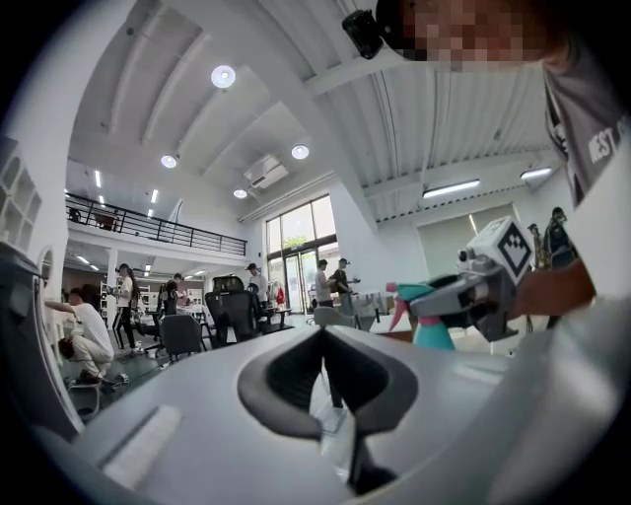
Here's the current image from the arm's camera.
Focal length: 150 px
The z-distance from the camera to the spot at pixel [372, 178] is 2.37 metres.
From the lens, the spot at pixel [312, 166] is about 5.37 metres away.
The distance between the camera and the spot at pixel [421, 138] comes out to 1.52 metres.
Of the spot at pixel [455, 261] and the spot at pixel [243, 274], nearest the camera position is the spot at pixel [455, 261].
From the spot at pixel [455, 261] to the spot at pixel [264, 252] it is 7.10 metres.
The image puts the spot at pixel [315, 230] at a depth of 5.72 metres.
